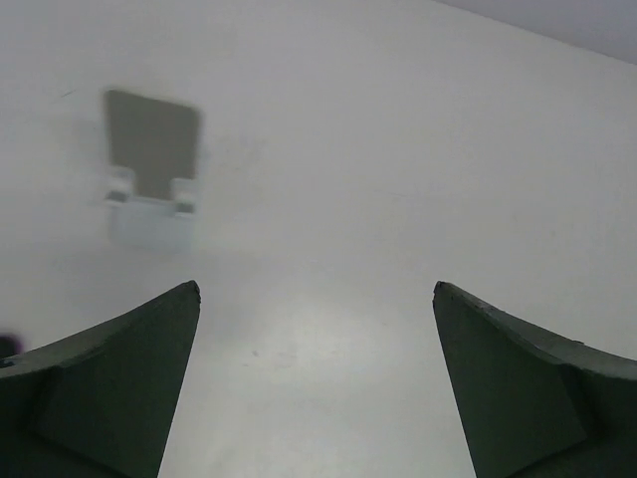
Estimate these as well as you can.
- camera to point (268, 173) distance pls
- 39.4cm, roughly.
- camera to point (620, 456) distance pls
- 6.1cm, roughly.
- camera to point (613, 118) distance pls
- 55.8cm, roughly.
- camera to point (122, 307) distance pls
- 33.9cm, roughly.
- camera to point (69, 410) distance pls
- 7.4cm, roughly.
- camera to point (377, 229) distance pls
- 42.2cm, roughly.
